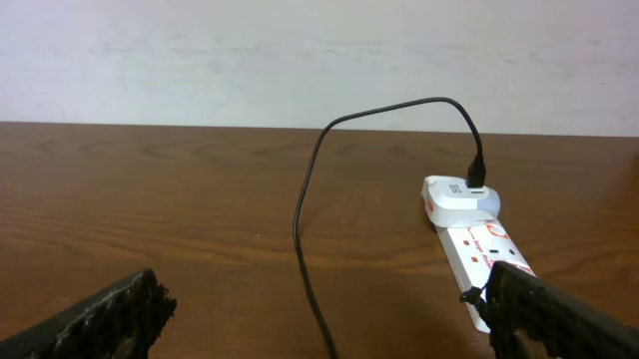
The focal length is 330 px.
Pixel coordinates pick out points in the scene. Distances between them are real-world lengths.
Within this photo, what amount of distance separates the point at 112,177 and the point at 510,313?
540mm

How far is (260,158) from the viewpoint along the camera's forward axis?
0.525 metres

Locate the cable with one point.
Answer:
(297, 239)

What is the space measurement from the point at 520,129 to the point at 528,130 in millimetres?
15

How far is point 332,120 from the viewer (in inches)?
24.33

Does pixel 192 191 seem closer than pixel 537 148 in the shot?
Yes

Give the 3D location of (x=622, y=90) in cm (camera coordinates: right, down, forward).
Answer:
(52.9, -15.2, 55.5)

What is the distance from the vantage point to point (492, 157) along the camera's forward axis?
50.4 centimetres

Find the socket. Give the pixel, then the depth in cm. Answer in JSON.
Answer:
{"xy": [469, 223], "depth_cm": 32.8}

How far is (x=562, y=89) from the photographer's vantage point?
562mm

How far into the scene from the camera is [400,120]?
2.002 feet

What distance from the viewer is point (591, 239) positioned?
1.120ft

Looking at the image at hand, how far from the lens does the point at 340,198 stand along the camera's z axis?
41.9 cm

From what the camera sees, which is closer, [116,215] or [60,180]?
[116,215]

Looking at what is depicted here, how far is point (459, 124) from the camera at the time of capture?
1.989 ft

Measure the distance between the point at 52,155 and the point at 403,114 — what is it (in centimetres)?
62.8

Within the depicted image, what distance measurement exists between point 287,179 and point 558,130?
1.707ft

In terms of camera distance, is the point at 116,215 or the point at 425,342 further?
the point at 116,215

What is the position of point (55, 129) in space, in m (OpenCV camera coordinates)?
(-0.538, -0.101, 0.661)
